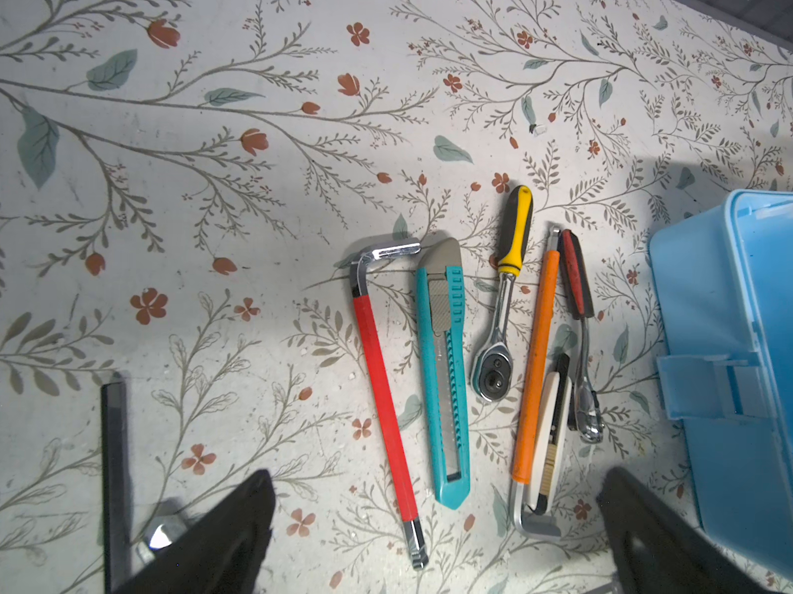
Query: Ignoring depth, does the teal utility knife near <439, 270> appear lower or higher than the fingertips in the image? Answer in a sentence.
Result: The teal utility knife near <439, 270> is higher in the image.
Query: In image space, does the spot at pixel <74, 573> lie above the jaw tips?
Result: No.
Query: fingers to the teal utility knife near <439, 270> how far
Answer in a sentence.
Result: The distance from the fingertips to the teal utility knife near <439, 270> is 14.1 centimeters.
